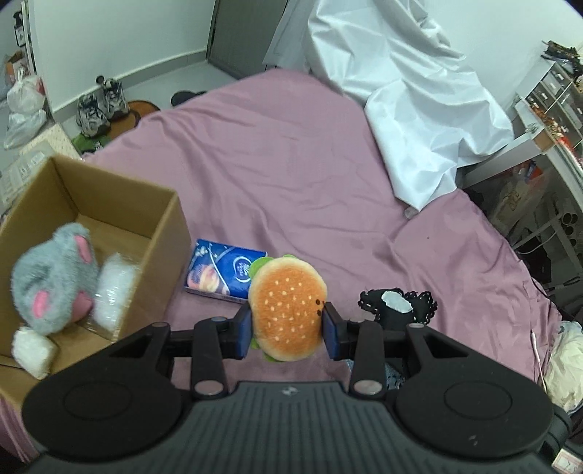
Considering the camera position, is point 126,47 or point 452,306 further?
point 126,47

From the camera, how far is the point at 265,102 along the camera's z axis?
0.41m

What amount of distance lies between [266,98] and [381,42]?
0.37 metres

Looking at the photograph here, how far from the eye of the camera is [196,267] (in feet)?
0.79

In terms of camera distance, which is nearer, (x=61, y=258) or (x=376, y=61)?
(x=61, y=258)

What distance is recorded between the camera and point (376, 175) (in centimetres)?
39.3

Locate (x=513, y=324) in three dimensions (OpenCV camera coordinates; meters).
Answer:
(0.398, 0.143, 0.342)

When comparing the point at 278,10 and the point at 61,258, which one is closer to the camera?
the point at 61,258

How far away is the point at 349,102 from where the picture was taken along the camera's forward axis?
0.47 metres

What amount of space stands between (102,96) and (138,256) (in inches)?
41.32

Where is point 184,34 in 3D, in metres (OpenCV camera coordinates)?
(-0.533, -1.074, 1.005)

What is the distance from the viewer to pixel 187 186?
295 millimetres

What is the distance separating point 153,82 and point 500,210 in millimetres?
1569

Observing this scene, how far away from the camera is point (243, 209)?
295 millimetres

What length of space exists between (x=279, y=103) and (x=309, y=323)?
1.307 feet

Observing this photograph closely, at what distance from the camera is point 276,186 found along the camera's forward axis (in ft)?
1.09

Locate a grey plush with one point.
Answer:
(55,279)

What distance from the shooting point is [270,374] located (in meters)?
0.23
